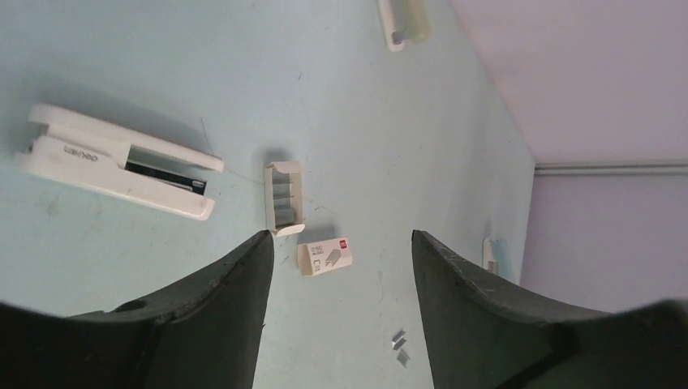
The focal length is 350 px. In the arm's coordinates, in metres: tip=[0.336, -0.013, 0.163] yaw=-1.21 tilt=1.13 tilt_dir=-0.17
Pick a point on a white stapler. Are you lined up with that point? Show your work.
White stapler: pixel (77, 156)
Going straight down, the gripper lands at: (188, 222)
Error right in the image ≈ -0.071 m
Error up in the image ≈ 0.039 m
Image right, in the arm's axes = (cos(yaw), sin(yaw)) = (cos(-1.21), sin(-1.21)) = (0.353, -0.936)
Image up, in the arm's axes = (-sin(yaw), cos(yaw)) = (0.936, 0.353)
Move = error right × image right + error up × image up = -0.071 × (0.353, -0.936) + 0.039 × (0.936, 0.353) = (0.011, 0.080) m
New position = tip + move = (0.336, -0.013) + (0.011, 0.080) = (0.347, 0.067) m
Distance to move = √(0.011² + 0.080²) = 0.081 m
Lined up (within 0.02 m)? 0.081 ≥ 0.02, so no
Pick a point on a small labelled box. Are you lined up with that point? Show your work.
Small labelled box: pixel (323, 255)
Going straight down, the gripper lands at: (188, 222)
Error right in the image ≈ 0.119 m
Error up in the image ≈ -0.036 m
Image right, in the arm's axes = (cos(yaw), sin(yaw)) = (cos(-1.21), sin(-1.21)) = (0.353, -0.936)
Image up, in the arm's axes = (-sin(yaw), cos(yaw)) = (0.936, 0.353)
Move = error right × image right + error up × image up = 0.119 × (0.353, -0.936) + (-0.036) × (0.936, 0.353) = (0.008, -0.124) m
New position = tip + move = (0.336, -0.013) + (0.008, -0.124) = (0.344, -0.137) m
Distance to move = √(0.008² + (-0.124)²) = 0.124 m
Lined up (within 0.02 m)? 0.124 ≥ 0.02, so no
